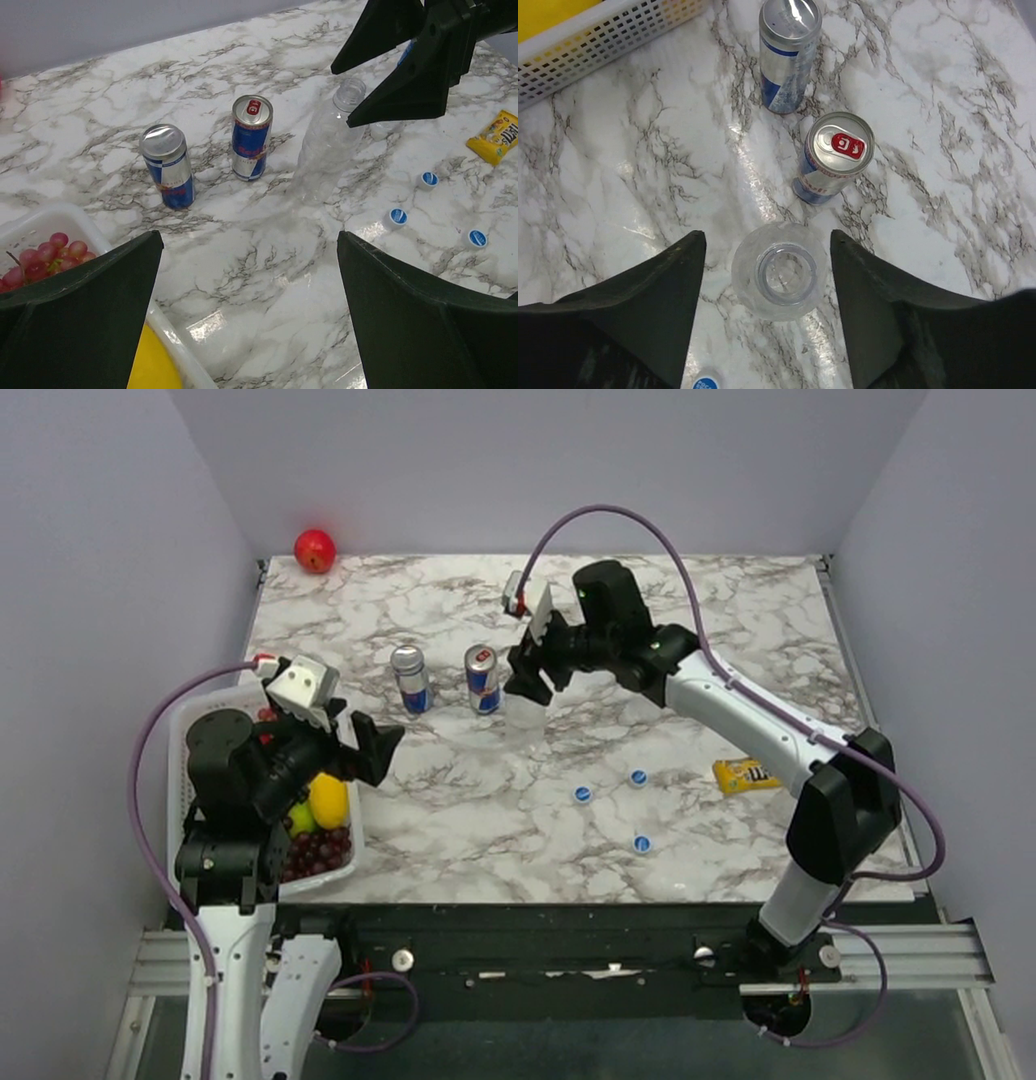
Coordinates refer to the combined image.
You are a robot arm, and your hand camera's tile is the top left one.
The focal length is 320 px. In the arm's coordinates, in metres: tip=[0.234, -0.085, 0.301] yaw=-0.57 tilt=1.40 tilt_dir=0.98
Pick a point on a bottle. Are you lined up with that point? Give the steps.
Bottle: pixel (328, 151)
Going straight down, the gripper lands at: (238, 327)
Error right in the image ≈ 0.095 m
Error up in the image ≈ 0.170 m
Image right, in the arm's axes = (cos(yaw), sin(yaw)) = (cos(-0.57), sin(-0.57)) = (0.842, -0.540)
Image up, in the arm's axes = (-sin(yaw), cos(yaw)) = (0.540, 0.842)
Move = error right * image right + error up * image up = 0.095 * (0.842, -0.540) + 0.170 * (0.540, 0.842) = (0.172, 0.092) m
Goal = tip + move = (0.234, -0.085) + (0.172, 0.092) = (0.406, 0.007) m
Length of the move = sqrt(0.172^2 + 0.092^2) = 0.195 m
Lined up (within 0.02 m)? 0.195 >= 0.02, so no
